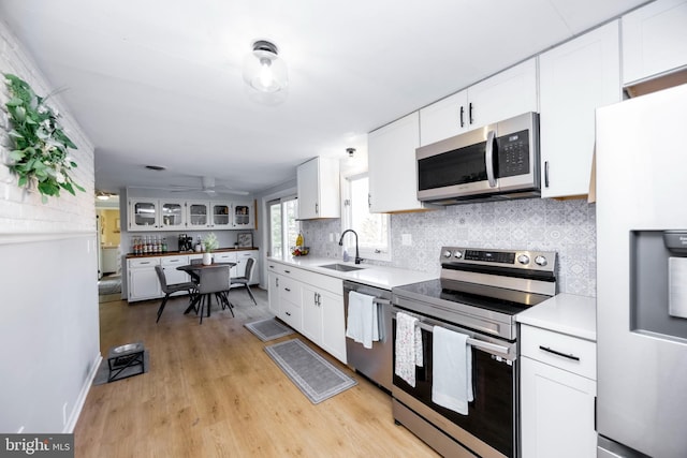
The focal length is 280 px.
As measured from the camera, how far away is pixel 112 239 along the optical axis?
9.12m

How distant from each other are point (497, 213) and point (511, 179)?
0.48 metres

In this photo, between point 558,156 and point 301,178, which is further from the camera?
point 301,178

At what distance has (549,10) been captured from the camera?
122 centimetres

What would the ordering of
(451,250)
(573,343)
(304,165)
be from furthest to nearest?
(304,165)
(451,250)
(573,343)

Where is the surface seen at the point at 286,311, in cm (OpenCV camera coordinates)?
(-74, 106, 362)

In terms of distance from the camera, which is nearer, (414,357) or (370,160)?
(414,357)

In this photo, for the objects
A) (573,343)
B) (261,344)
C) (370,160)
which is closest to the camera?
(573,343)

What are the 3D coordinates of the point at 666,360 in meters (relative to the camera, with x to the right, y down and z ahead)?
(0.92, 0.37, 0.80)

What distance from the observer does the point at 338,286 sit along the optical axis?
8.41 ft

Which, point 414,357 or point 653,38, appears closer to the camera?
point 653,38

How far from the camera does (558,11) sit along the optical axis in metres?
1.22

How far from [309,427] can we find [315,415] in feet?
0.38

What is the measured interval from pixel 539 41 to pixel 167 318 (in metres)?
5.18

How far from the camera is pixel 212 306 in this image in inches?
190

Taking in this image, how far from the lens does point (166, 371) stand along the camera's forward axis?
2646 millimetres

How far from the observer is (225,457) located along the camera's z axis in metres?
1.65

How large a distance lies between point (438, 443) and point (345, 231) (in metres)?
2.31

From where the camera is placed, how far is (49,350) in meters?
1.59

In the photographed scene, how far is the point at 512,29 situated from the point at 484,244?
130 cm

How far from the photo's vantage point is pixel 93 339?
8.75ft

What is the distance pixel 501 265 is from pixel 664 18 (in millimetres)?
1333

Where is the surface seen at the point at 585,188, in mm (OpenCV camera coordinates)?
(1179, -199, 1373)
